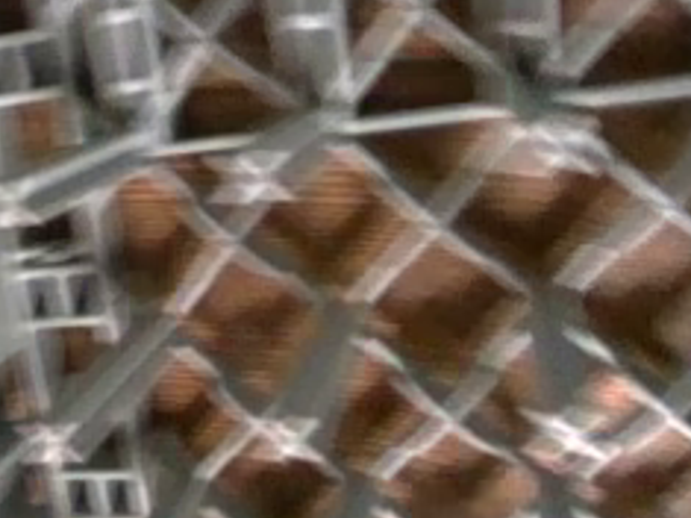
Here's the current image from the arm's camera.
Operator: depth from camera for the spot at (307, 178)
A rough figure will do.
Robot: 27 centimeters
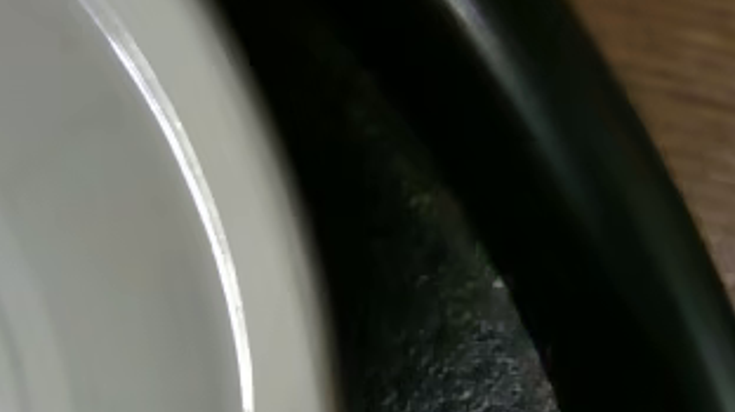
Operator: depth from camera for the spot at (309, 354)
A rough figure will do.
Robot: 9 centimeters
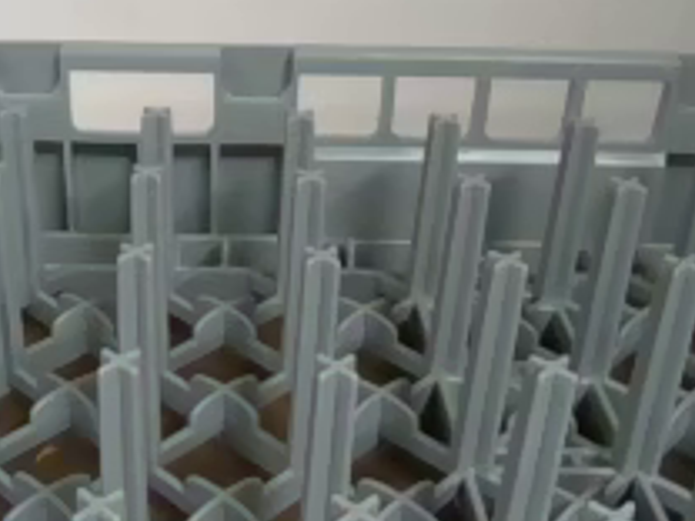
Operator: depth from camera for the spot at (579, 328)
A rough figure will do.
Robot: 42 centimeters
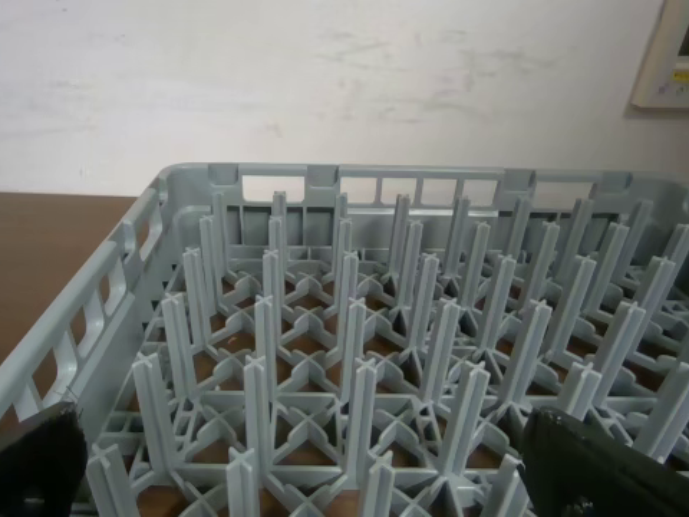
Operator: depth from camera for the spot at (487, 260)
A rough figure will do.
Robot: 47 centimeters
